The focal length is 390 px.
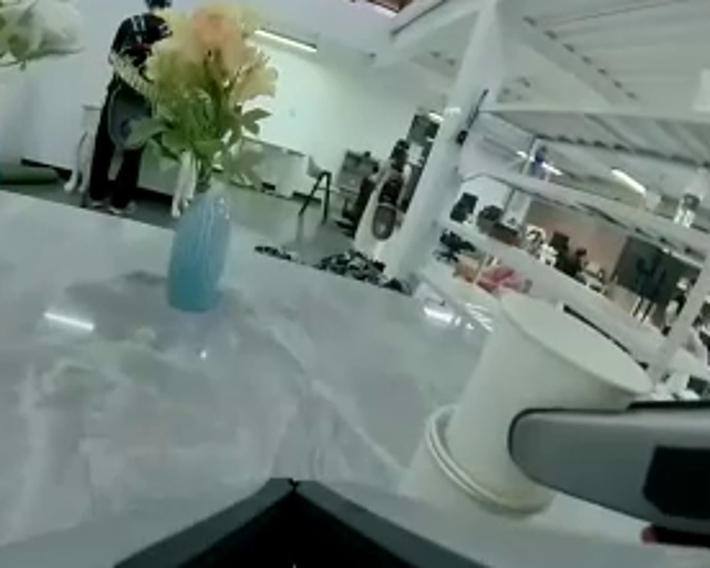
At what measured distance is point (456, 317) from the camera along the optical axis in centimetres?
68.6

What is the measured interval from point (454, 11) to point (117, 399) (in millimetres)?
4019

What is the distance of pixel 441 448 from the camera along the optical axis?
17.1cm

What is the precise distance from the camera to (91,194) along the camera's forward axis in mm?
2533

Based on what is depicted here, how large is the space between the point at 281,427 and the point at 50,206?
1.644ft

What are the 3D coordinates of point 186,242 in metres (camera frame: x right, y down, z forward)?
(-0.159, -0.040, 0.345)

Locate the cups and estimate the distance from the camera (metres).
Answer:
[541, 402], 0.138 metres

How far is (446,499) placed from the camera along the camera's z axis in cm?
16.4

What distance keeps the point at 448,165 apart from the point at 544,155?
0.842 metres

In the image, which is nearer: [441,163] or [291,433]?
[291,433]

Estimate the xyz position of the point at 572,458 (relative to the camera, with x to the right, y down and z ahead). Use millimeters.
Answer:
(73, 57, 116)

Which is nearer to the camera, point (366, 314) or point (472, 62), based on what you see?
point (366, 314)

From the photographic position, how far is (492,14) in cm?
252.9

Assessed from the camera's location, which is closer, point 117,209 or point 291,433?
point 291,433

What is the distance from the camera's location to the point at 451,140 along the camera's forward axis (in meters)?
2.757

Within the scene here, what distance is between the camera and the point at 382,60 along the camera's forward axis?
474.3 cm

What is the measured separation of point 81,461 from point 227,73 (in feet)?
1.102

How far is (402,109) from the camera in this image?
17.333 feet
